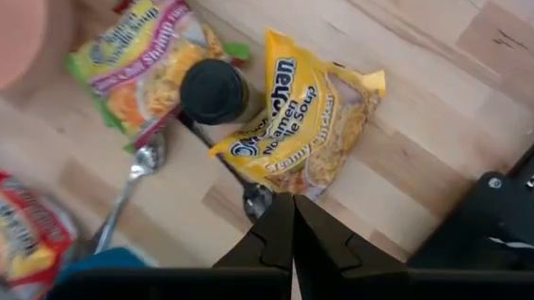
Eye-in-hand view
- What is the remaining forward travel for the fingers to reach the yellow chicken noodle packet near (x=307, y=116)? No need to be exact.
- about 129 mm
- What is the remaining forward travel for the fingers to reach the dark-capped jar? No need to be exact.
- about 107 mm
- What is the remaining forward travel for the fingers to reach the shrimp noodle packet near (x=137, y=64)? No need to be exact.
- about 186 mm
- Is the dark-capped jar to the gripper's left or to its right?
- left
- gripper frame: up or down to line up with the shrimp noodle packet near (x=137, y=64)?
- up
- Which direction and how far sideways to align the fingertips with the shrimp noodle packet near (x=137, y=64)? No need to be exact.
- left by 123 mm
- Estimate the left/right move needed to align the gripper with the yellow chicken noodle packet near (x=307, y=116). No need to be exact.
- right by 22 mm
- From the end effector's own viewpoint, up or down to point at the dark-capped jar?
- up
